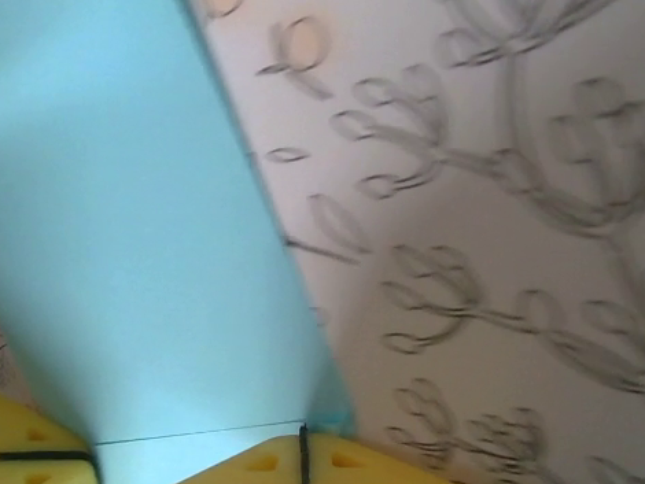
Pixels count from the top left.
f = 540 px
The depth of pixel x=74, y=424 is one hundred thirty-five millimetres.
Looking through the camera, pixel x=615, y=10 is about fifty-seven millimetres away.
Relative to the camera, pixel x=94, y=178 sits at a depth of one hundred six millimetres.
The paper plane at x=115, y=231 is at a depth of one hundred six millimetres.
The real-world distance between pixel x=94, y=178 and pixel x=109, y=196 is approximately five millimetres.
